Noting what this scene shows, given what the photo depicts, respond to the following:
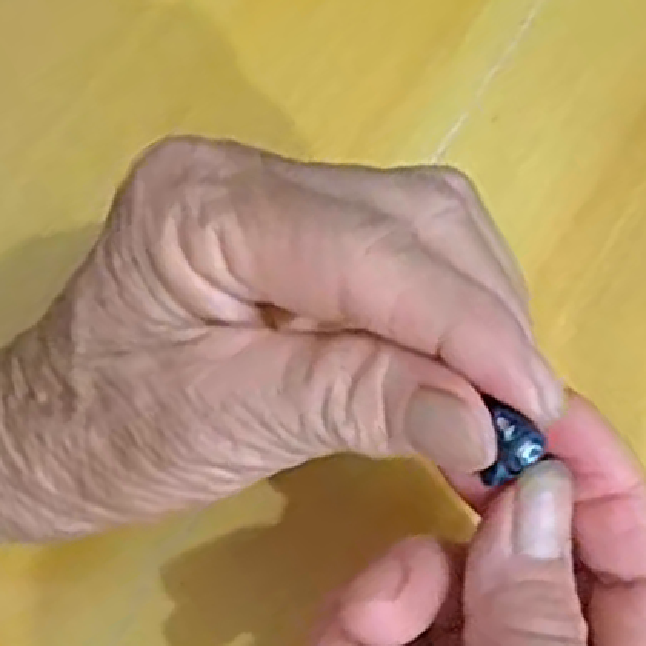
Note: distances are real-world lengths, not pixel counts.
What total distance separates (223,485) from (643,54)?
0.20 m

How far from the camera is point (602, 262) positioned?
0.955ft

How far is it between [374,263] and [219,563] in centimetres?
12.2

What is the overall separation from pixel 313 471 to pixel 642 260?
109 millimetres

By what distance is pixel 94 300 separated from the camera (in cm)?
19.9

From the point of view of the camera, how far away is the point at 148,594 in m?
0.27

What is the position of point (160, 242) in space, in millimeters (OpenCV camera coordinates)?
(-30, -15, 192)

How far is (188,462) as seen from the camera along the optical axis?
0.631 ft

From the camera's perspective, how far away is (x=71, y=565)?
0.27m

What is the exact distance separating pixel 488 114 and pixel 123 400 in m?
0.16

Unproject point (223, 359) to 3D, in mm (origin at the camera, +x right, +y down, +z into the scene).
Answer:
(-18, 7, 191)

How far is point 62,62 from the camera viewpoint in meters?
0.32

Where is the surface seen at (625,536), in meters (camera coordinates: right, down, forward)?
(0.059, 0.041, 0.199)

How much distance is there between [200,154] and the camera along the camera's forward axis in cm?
19.9

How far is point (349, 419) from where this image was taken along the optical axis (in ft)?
0.61

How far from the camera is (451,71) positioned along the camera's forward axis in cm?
31.4
